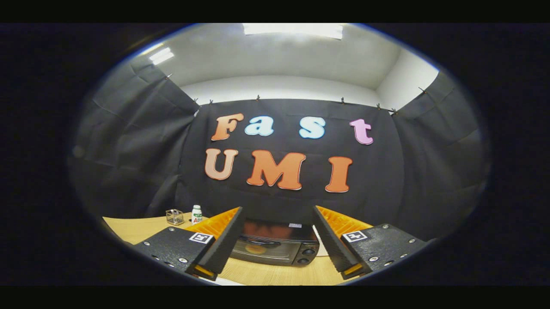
i need the depth for the point at (196, 213)
Measure in centimetres. Format: JSON
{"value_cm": 59.3}
Find the distance between the point at (269, 94) and the camera. Measure in centimetres. Format: JSON
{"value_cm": 159.3}
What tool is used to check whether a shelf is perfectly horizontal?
A spirit level
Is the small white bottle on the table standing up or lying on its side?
The small white bottle is standing upright.
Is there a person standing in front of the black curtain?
No, nobody is there
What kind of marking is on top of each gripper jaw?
A black-and-white square tag
please estimate depth for the point at (335, 98)
Measure in centimetres. Format: JSON
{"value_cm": 155.0}
